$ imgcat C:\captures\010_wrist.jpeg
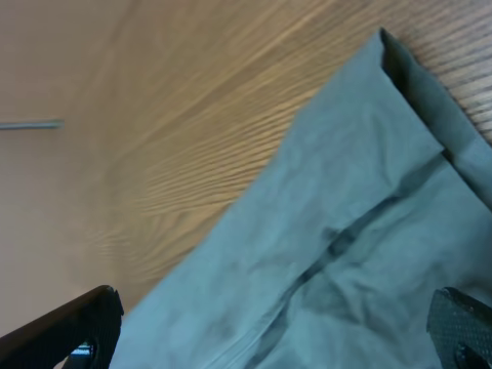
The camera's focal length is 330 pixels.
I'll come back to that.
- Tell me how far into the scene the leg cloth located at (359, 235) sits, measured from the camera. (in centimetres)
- 14.8 cm.
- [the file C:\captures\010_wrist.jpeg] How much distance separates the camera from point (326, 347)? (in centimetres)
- 15.6 cm.
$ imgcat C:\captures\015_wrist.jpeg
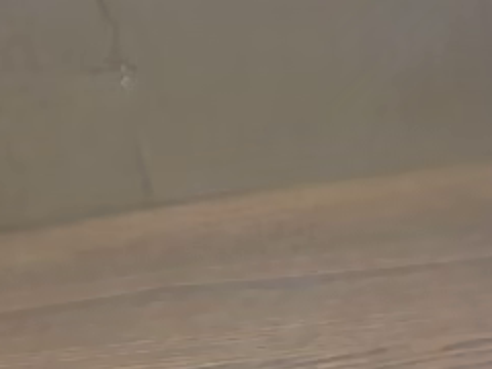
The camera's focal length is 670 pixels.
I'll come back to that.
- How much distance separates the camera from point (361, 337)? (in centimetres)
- 41.2 cm.
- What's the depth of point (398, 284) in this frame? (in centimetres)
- 45.9 cm.
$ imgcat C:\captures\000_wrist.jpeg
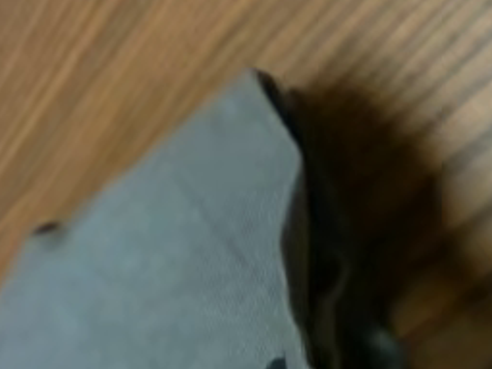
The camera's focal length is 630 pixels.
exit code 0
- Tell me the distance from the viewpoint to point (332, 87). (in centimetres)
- 12.6 cm.
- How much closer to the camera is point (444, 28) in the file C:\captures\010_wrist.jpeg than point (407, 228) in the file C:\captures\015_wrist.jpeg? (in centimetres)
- 39.8 cm.
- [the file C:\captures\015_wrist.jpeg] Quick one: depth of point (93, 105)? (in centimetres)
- 59.7 cm.
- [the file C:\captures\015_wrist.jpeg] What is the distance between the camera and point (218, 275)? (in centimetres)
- 50.6 cm.
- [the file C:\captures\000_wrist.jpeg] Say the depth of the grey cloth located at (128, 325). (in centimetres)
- 17.3 cm.
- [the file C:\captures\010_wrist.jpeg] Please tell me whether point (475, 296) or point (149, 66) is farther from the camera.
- Point (149, 66).
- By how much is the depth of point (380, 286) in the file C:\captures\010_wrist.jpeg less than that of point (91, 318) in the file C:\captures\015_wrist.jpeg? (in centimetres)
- 33.5 cm.
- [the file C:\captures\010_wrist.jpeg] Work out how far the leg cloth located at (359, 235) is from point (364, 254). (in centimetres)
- 0.8 cm.
